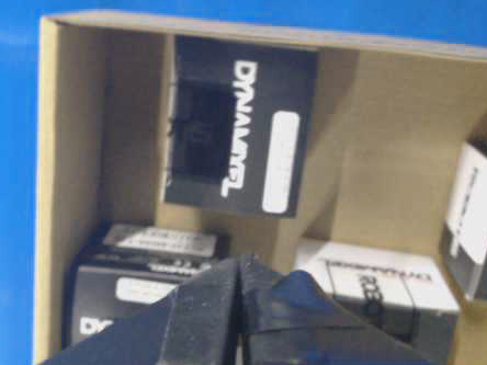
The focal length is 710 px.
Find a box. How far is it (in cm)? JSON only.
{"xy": [240, 127], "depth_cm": 23.9}
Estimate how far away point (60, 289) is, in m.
0.261
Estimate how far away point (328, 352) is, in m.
0.094
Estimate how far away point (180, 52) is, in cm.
23.1
